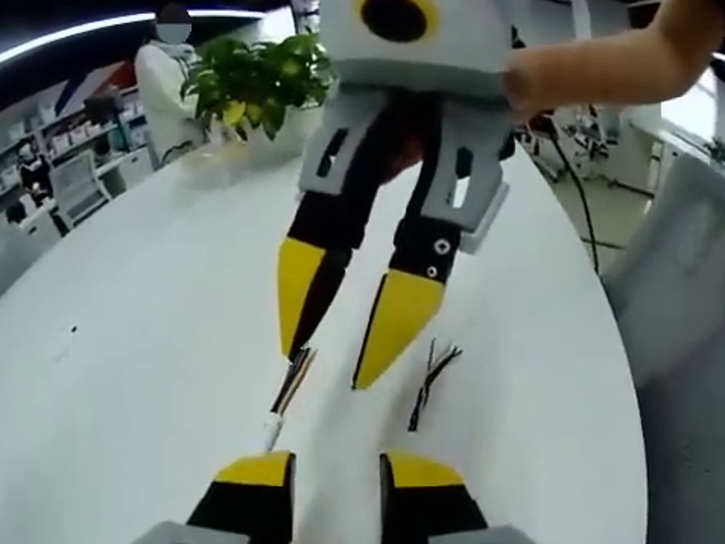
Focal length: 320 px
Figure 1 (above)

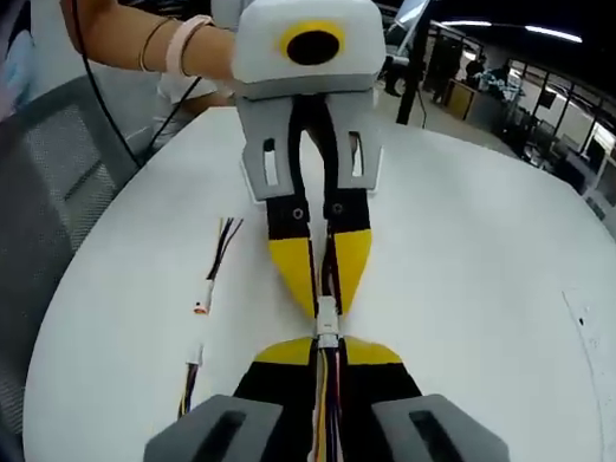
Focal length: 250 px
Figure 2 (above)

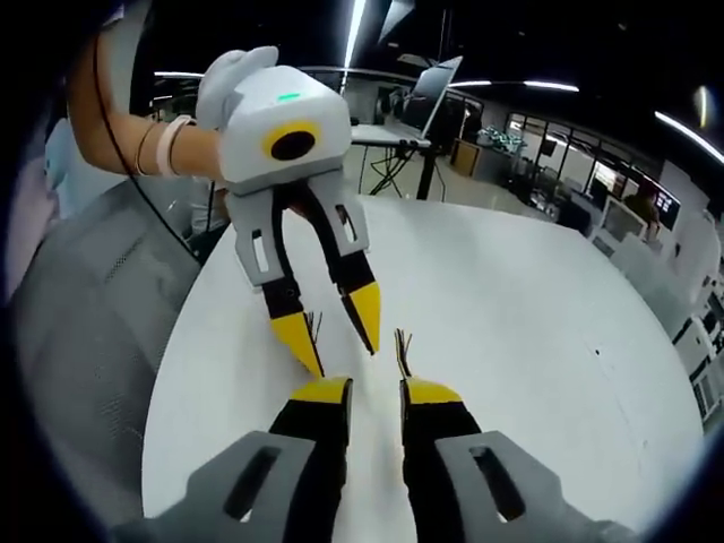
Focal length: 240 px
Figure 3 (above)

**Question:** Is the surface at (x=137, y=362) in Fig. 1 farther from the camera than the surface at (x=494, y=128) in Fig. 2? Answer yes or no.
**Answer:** No

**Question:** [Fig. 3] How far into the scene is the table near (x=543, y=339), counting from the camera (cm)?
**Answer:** Approximately 25.4 centimeters

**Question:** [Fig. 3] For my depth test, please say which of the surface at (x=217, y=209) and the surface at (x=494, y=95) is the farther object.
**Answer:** The surface at (x=494, y=95)

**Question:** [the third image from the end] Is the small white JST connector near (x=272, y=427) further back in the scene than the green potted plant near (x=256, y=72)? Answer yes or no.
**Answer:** No

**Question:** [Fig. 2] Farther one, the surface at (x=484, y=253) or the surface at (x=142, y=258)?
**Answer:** The surface at (x=484, y=253)

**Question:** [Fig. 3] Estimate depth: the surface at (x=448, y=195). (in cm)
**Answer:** Approximately 284.6 centimeters

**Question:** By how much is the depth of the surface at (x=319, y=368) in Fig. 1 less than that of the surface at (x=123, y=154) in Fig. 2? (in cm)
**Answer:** 4.5 centimeters

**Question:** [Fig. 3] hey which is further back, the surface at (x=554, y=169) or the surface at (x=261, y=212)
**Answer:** The surface at (x=554, y=169)

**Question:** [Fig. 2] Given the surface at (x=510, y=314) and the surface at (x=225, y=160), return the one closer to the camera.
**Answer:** The surface at (x=510, y=314)

